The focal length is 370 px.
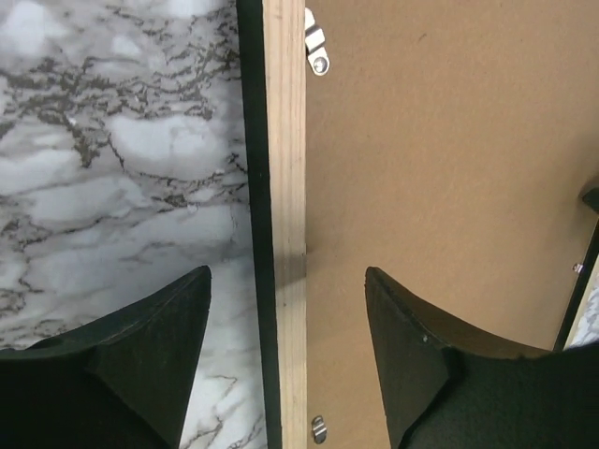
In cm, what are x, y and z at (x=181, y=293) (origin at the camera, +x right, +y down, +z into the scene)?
(-3.8, 2.0, 11.5)

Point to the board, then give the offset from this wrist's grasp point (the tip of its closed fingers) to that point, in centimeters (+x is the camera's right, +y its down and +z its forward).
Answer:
[449, 168], offset (8.8, -5.2, 5.2)

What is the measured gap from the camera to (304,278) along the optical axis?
0.16 meters

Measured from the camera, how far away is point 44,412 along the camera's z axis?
2.25 inches

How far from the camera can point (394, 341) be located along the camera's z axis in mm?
100

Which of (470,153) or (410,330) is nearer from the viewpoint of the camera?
(410,330)

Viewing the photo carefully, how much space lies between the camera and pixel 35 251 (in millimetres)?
117

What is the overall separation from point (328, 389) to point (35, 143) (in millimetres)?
189

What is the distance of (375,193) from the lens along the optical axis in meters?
0.18

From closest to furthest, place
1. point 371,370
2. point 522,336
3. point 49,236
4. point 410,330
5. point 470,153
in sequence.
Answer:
point 410,330, point 49,236, point 470,153, point 371,370, point 522,336

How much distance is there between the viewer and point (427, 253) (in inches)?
8.59

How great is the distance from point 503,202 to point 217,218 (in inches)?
7.48

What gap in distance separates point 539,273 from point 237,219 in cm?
26.8

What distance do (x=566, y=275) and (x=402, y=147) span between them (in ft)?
0.83

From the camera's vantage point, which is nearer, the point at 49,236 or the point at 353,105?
the point at 49,236

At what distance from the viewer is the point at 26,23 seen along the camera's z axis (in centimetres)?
9.8

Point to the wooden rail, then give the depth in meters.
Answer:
[284, 140], 0.131 meters

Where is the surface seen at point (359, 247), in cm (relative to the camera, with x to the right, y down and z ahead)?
(2.9, 0.9, 18.8)

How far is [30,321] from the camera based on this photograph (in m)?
0.12
